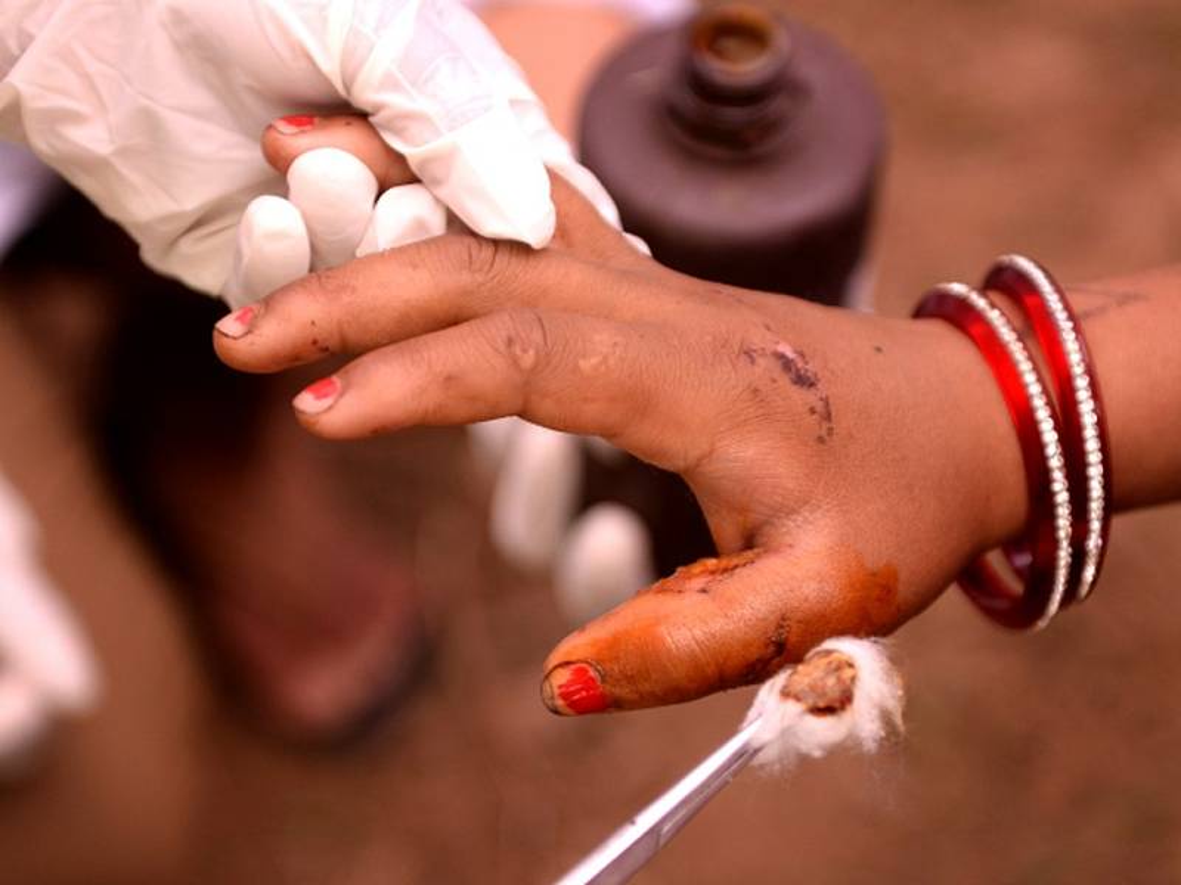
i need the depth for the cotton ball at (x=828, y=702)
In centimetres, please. 29.6 centimetres.
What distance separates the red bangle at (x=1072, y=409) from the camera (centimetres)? 33.1 centimetres.
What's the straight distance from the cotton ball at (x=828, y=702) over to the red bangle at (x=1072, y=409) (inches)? 3.0 inches.
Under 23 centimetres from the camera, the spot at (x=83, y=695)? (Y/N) N.
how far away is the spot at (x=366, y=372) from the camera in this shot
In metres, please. 0.299 metres.
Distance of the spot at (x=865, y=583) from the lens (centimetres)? 31.3 centimetres.
